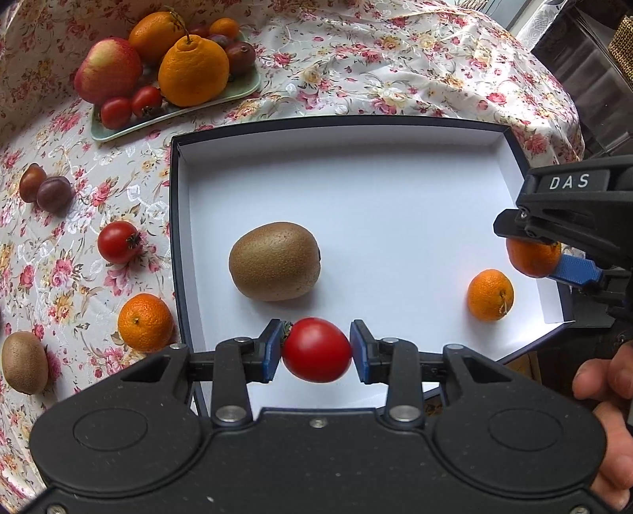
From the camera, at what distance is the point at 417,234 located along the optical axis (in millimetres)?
237

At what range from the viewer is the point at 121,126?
21.8 centimetres

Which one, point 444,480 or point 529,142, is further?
point 529,142

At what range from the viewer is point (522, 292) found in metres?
0.24

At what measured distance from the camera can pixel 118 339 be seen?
18.0cm

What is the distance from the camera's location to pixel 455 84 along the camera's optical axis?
310 millimetres

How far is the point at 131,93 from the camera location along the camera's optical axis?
0.718 feet

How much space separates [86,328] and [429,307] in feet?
0.91

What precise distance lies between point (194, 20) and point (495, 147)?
1.267 feet

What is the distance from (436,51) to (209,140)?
13.62 inches

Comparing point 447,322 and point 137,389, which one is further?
point 447,322

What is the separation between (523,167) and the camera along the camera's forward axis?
0.24 m

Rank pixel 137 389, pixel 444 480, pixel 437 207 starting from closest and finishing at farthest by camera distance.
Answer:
pixel 444 480 → pixel 137 389 → pixel 437 207

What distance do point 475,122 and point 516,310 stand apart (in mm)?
186

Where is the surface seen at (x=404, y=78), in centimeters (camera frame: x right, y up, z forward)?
(9.7, 20.5, 28.4)

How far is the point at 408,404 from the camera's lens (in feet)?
0.21

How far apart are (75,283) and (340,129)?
25.6 centimetres

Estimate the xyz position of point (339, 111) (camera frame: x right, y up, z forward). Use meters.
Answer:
(0.019, 0.137, 0.253)

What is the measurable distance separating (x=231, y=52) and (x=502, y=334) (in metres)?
0.37

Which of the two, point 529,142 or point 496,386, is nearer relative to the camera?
point 496,386

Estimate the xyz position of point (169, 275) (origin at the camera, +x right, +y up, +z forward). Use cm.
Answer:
(-11.2, -1.3, 20.1)

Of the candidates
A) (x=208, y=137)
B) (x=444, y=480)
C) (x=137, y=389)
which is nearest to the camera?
(x=444, y=480)

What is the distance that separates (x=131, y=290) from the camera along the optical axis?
0.632ft
